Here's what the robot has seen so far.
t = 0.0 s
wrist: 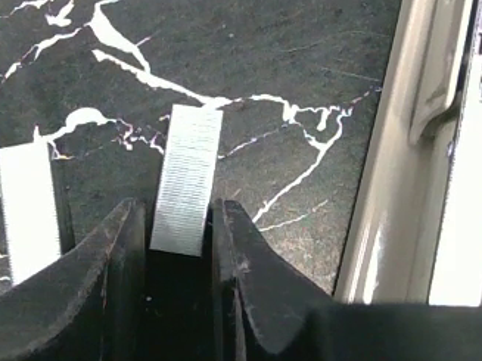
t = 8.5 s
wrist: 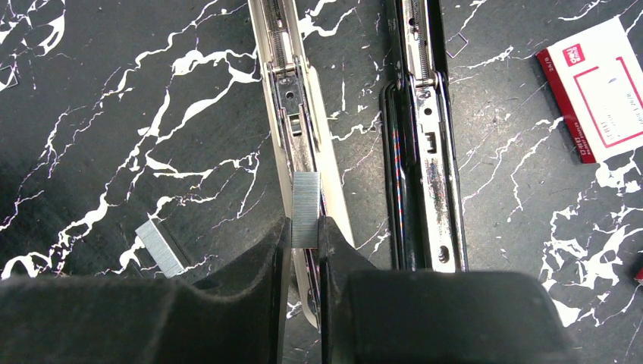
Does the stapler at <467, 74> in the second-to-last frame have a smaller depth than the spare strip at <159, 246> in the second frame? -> yes
